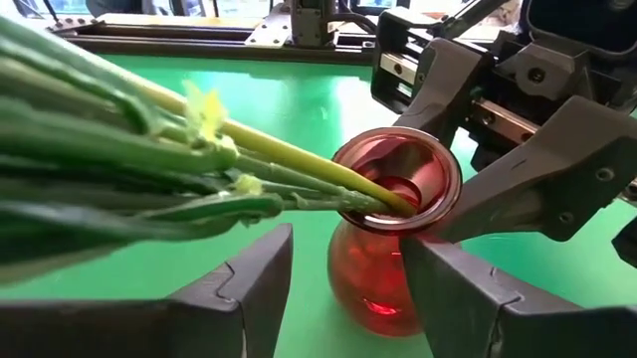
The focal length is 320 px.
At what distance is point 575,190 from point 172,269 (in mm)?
209

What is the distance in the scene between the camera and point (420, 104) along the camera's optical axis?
0.13 meters

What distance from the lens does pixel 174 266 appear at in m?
0.20

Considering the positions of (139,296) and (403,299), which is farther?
(139,296)

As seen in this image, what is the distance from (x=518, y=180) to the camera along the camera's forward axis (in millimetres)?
98

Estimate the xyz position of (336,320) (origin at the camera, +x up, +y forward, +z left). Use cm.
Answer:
(-7.6, 17.5, -0.8)

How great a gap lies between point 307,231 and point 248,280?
6.19 inches

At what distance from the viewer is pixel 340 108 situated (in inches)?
13.71

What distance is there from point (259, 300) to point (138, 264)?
0.17 m

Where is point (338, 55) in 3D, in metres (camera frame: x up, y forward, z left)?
(0.169, 0.428, -0.023)

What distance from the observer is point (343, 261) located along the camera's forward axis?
135mm

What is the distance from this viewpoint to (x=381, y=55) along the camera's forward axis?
0.579ft

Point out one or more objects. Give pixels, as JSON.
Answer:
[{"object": "red glass vase", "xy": [383, 283]}]

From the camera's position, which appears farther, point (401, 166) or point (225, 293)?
point (401, 166)

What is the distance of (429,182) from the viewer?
0.11 meters

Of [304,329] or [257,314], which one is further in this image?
[304,329]

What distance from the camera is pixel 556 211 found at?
0.384 ft

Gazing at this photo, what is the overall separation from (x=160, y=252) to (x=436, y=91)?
0.627 ft
